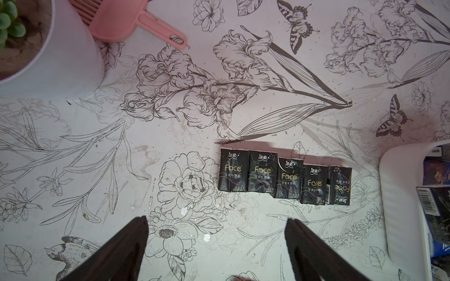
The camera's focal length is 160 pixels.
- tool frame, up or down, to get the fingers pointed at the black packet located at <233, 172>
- To aim directly at the black packet located at <233, 172>, the end effector must shift, in its own frame, down.
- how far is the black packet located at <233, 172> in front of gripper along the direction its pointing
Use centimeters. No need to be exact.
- Roughly 13 centimetres.
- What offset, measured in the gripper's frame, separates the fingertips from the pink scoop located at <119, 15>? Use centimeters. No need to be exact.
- I'd say 15 centimetres to the left, 14 centimetres up and 23 centimetres forward.
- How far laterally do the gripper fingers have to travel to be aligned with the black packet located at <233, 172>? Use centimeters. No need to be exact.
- Should be 2 centimetres to the right.
